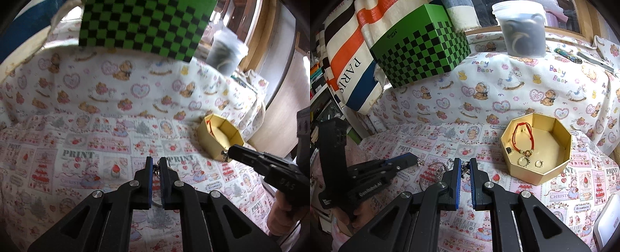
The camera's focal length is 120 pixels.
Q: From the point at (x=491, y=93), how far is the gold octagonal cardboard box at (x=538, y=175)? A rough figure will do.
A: Approximately 6 inches.
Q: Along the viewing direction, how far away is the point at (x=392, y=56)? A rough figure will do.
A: It's 7 inches away.
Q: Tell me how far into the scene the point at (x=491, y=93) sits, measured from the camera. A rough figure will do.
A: Depth: 8 inches.
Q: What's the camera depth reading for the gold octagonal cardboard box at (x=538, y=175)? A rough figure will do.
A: Around 5 inches.
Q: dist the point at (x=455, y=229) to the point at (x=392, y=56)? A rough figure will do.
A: About 13 inches.
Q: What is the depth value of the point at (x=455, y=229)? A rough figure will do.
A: Roughly 5 inches.
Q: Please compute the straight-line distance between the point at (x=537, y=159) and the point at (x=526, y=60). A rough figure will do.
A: About 6 inches apart.
